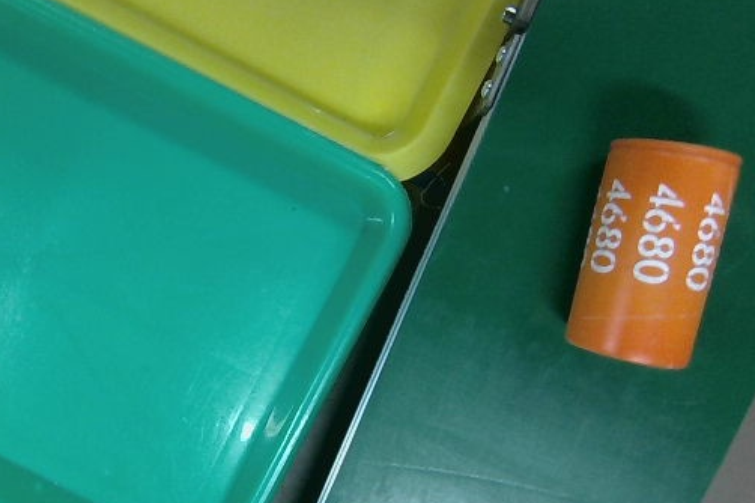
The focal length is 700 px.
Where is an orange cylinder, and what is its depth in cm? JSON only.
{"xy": [664, 199], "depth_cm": 24.8}
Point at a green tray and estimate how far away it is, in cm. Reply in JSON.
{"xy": [113, 273], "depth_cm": 36.4}
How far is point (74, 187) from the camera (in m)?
0.358
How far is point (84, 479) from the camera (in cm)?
38.1
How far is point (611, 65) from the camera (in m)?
0.280
